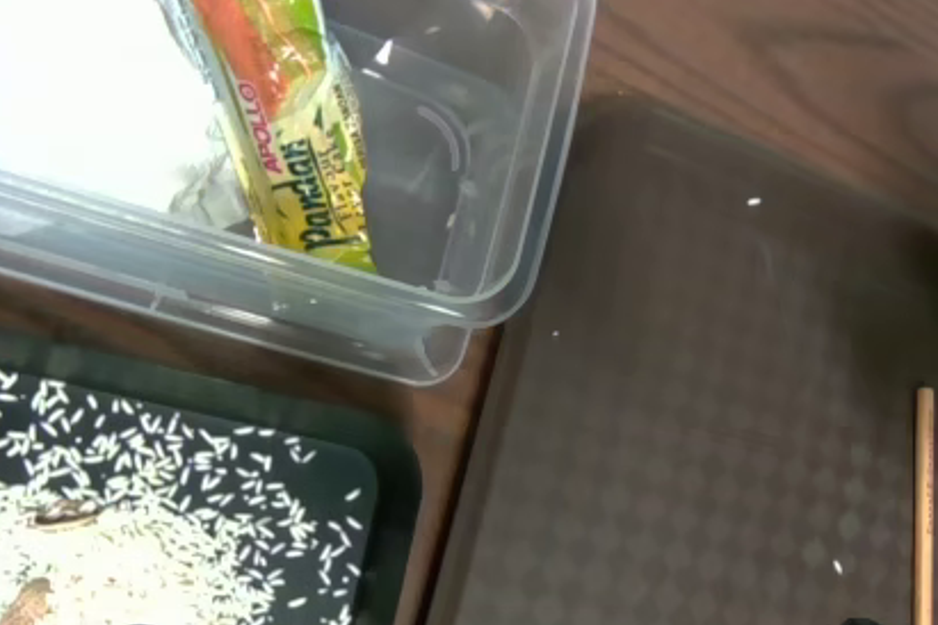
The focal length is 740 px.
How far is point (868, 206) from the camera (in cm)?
38.5
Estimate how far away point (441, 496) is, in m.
0.30
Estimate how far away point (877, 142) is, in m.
0.40
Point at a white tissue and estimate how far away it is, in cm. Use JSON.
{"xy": [78, 103], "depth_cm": 27.2}
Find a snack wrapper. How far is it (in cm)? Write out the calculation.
Position in the image: (249, 33)
Endpoints: (228, 146), (354, 92)
Span in the image = √((354 − 228)² + (146 − 92)²) = 137 px
Real span ≈ 5.0 cm
Distance from the camera = focal length × real span / span in the image = 740 × 5.0 / 137 = 27.0 cm
